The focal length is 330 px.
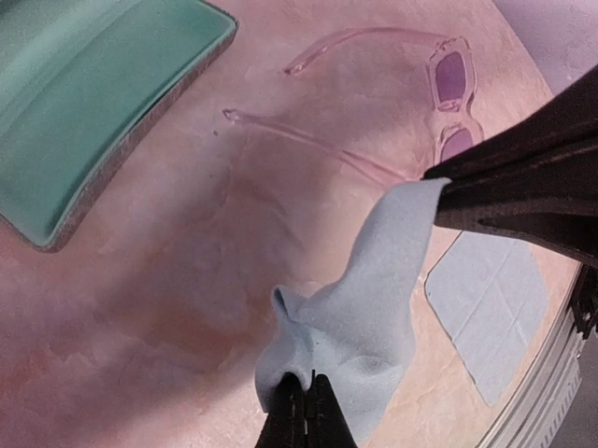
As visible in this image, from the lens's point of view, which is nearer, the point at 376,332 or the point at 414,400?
the point at 376,332

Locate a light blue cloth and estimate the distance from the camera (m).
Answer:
(374,299), 0.092 m

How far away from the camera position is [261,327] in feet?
0.516

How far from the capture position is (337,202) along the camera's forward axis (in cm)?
18.7

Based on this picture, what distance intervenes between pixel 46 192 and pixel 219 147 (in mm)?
92

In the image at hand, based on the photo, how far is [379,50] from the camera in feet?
0.752

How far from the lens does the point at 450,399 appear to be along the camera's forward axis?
0.193 m

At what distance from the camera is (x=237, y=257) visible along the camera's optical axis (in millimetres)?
160

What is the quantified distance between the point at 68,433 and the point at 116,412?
0.031 metres

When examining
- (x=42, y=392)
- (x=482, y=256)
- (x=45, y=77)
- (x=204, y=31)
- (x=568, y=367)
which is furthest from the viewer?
(x=568, y=367)

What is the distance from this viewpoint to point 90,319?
0.416 feet

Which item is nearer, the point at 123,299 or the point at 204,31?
the point at 123,299

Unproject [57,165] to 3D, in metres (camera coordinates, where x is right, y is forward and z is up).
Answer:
(-0.118, 0.129, 0.029)

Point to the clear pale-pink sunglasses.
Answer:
(455, 103)

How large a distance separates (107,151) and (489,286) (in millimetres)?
265

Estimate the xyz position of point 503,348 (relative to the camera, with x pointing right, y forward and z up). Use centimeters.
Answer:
(16.6, 22.1, -10.1)

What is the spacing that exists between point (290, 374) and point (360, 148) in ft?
0.490

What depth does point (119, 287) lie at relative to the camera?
0.135 m

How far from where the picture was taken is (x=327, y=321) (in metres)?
0.093
